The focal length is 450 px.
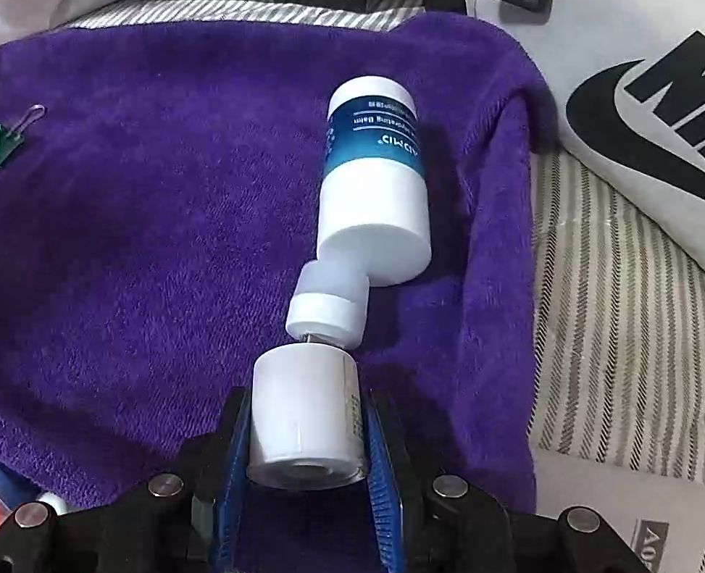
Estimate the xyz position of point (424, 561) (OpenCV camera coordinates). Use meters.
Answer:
(0.013, 0.045, 0.063)

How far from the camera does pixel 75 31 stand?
198 millimetres

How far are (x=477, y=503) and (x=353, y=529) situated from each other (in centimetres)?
5.6

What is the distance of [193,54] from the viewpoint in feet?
0.648

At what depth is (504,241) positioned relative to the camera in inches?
5.19

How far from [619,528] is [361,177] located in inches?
5.54

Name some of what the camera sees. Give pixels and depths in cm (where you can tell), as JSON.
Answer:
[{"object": "towel", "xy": [155, 245], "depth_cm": 16.0}, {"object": "white cylinder", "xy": [305, 411], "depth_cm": 9.9}, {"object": "white-and-blue bottle", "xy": [376, 180], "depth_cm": 13.2}, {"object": "grey Nike bag", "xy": [684, 49]}]

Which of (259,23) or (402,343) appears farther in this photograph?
(259,23)

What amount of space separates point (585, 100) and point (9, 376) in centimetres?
25.7

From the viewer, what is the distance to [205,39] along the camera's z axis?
7.58 inches

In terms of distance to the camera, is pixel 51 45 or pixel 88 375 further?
pixel 51 45

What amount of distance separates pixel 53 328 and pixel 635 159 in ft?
0.805

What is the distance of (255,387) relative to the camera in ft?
0.356

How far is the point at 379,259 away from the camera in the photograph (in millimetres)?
139

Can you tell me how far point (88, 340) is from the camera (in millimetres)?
139

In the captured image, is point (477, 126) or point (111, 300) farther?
point (477, 126)

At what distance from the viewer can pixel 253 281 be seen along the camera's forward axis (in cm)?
15.3

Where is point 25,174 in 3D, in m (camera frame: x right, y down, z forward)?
(-0.168, -0.059, 0.181)
